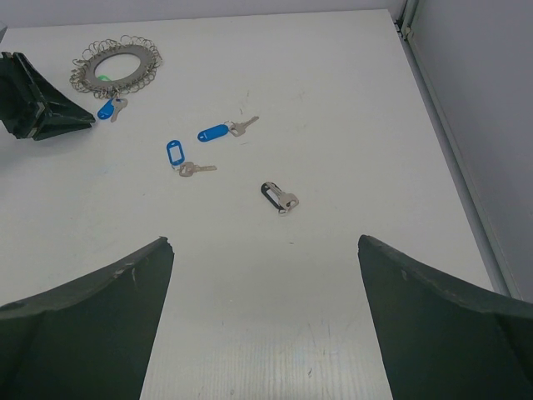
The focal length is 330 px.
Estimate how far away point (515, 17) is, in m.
0.389
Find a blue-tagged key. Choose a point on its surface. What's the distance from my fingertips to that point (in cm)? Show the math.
Where the fingertips would meet: pixel (264, 243), depth ≈ 14.9 cm
Blue-tagged key: pixel (215, 132), depth ≈ 49.6 cm
Ahead = object depth − fingertip depth = 49.6 − 14.9 = 34.7 cm
Right of the fingertips ≈ -7.8 cm
Down from the fingertips ≈ -12.7 cm
Straight-line distance = √(ahead² + right² + down²) = √(34.7² + (-7.8)² + (-12.7)²) = 37.8 cm
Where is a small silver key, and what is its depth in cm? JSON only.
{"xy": [237, 129], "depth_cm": 49.9}
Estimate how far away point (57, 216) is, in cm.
43.2
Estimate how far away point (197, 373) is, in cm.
32.8
